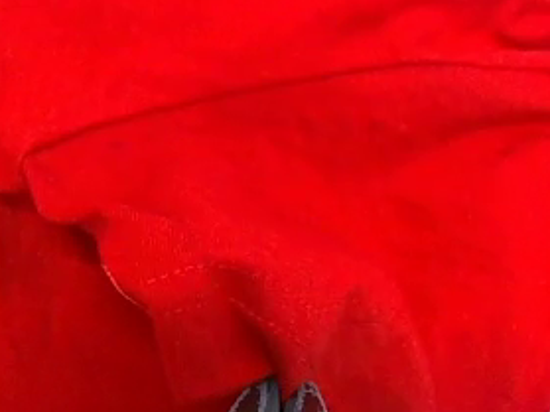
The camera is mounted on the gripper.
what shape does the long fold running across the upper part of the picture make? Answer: it's a gently curved line that rises from the left and levels out toward the right.
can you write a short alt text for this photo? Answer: a close-up of bright red fabric with folds and stitching, with two gripper tips at the bottom edge.
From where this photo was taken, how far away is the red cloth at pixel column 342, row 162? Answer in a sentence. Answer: From where the picture was taken, the red cloth at pixel column 342, row 162 is about 21.9 cm away.
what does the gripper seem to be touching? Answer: some red fabric
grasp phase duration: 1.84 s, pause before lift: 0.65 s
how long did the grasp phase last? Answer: the grasp phase lasted 1.84 s.
